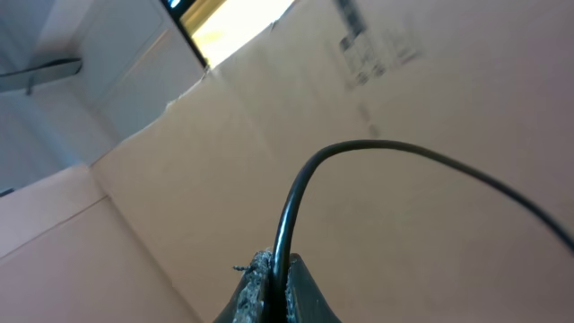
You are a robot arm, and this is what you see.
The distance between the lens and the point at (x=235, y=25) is 2.18 m.
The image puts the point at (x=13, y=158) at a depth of 2.82 m.
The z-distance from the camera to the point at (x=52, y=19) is 2.36 m.
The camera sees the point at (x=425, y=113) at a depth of 0.38 m.
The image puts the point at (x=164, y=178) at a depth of 0.72 m.
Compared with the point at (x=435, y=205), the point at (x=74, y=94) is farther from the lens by 2.72 m.
